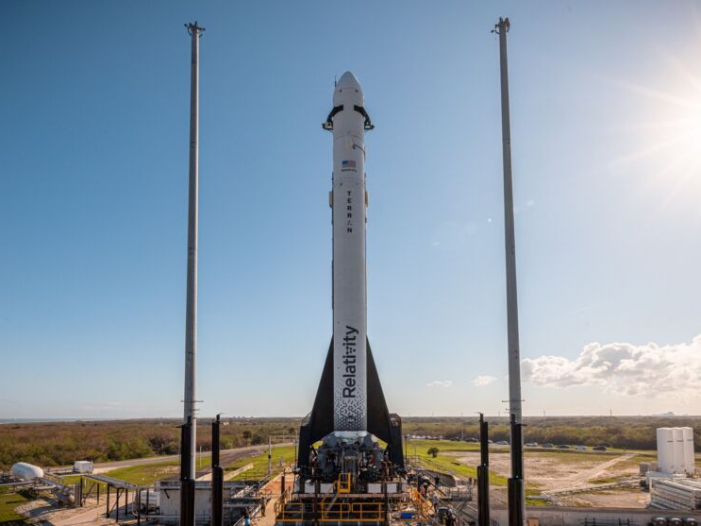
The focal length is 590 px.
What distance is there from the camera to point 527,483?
48544 millimetres

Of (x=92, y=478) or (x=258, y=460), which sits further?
(x=258, y=460)

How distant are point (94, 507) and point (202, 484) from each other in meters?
8.22

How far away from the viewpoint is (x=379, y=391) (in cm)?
2570

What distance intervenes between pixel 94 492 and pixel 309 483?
1091 inches

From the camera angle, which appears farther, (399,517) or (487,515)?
(399,517)

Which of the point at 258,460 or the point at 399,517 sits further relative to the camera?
the point at 258,460

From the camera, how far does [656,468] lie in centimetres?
5102

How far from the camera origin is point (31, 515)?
33613 mm

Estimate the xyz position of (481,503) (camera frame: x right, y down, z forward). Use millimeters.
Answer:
(3577, 6560, 16175)

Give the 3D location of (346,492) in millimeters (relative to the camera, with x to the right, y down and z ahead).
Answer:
(-132, 8063, 20860)

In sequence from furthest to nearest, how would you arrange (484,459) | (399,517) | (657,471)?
(657,471) → (399,517) → (484,459)

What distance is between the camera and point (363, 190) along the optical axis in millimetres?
26203

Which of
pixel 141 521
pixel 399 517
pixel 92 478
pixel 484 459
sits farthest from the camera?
pixel 92 478

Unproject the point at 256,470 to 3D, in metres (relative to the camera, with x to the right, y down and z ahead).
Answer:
(-7.98, 17.55, 50.15)

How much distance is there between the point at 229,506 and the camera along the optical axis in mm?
26466

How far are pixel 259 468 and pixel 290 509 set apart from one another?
105 feet

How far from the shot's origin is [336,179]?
85.8 feet

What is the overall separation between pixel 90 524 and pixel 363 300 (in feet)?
65.8

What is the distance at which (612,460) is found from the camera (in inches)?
2661

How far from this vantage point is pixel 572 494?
42983 millimetres

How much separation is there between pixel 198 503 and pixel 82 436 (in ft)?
174

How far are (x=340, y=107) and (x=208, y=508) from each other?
2199 centimetres
